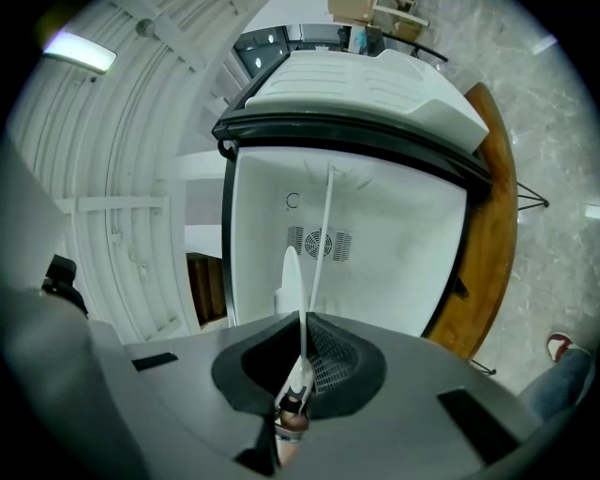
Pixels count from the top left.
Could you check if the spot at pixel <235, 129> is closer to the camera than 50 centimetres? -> yes
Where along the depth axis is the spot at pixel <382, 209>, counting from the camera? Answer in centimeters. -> roughly 46.5 centimetres
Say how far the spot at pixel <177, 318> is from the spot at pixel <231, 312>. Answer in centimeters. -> roughly 279.0 centimetres
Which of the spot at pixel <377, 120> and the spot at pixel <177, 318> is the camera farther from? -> the spot at pixel <177, 318>
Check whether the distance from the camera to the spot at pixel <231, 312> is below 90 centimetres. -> yes
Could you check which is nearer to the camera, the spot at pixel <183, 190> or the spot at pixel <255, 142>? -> the spot at pixel <255, 142>
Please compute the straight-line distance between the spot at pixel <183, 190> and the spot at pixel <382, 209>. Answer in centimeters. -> roughly 258.6 centimetres
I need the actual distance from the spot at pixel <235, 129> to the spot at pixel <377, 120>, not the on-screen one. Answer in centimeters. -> roughly 26.4 centimetres
